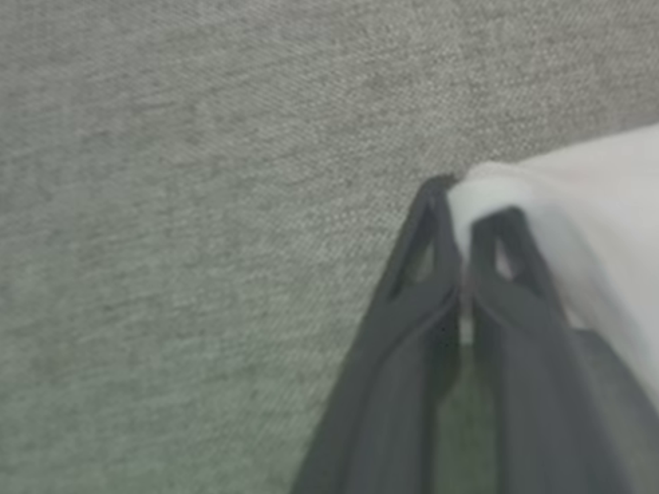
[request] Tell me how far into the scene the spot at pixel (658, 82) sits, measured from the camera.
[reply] ~10.2 centimeters
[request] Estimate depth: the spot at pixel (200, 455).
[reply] ~10.9 centimeters
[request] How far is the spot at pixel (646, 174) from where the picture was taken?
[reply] ~9.6 centimeters
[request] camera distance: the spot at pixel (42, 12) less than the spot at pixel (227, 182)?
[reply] no
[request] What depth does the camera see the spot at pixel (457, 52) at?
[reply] ~11.3 centimeters
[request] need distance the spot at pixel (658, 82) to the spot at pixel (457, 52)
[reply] ~3.6 centimeters
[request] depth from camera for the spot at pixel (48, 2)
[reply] ~13.8 centimeters
